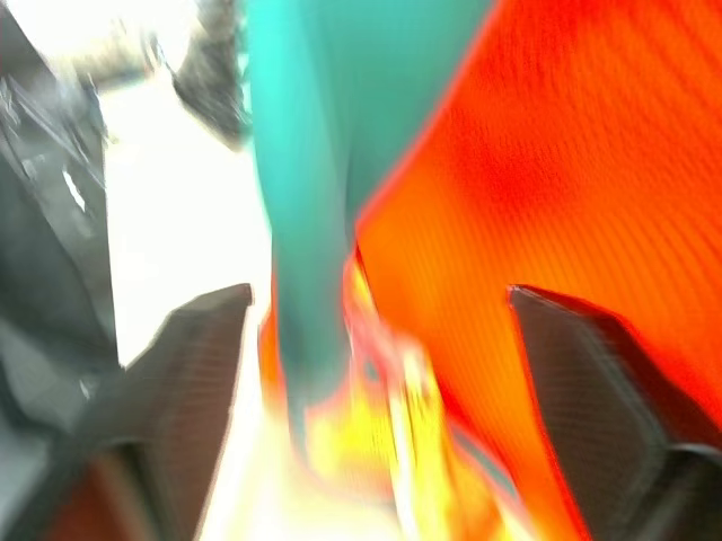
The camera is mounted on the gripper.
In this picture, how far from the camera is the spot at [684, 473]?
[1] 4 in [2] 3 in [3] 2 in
3
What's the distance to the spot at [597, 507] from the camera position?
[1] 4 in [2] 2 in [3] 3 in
3
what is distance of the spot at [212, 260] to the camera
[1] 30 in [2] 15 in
2
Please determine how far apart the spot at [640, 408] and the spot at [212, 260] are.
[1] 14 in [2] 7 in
1
